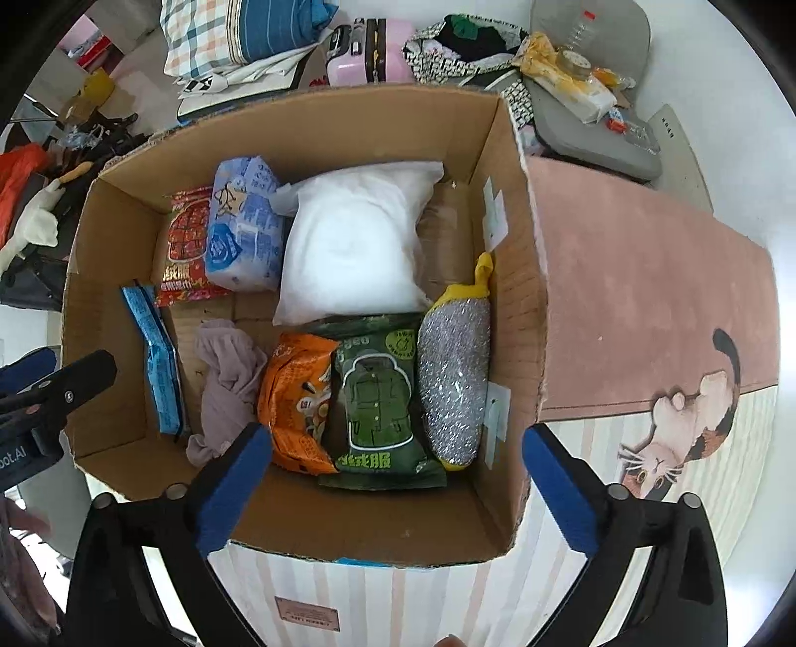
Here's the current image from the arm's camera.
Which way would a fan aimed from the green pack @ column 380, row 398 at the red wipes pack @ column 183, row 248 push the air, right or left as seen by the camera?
left
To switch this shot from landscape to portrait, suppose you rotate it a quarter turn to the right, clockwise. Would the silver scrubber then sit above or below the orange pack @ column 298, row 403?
below
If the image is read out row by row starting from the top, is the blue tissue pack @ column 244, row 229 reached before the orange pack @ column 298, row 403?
yes
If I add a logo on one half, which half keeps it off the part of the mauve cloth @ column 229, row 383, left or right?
right
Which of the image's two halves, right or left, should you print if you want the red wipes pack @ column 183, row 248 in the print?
left
